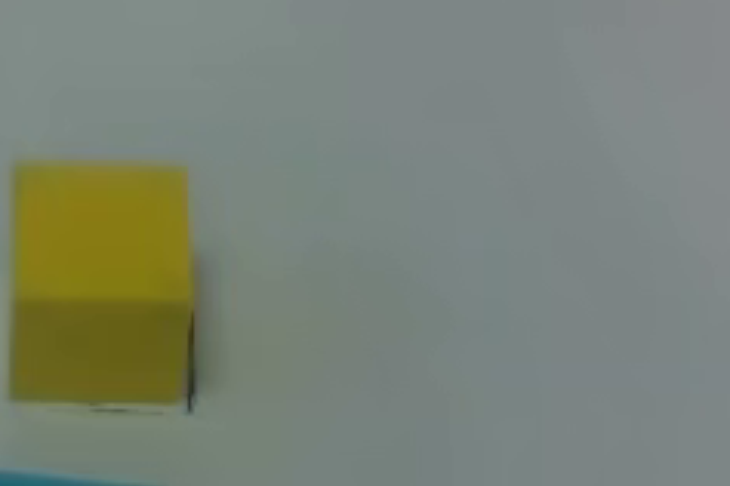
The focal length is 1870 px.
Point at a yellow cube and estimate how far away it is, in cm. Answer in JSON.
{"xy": [100, 229], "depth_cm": 42.2}
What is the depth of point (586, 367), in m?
0.458
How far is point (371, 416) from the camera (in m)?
0.443
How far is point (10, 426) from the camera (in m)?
0.433
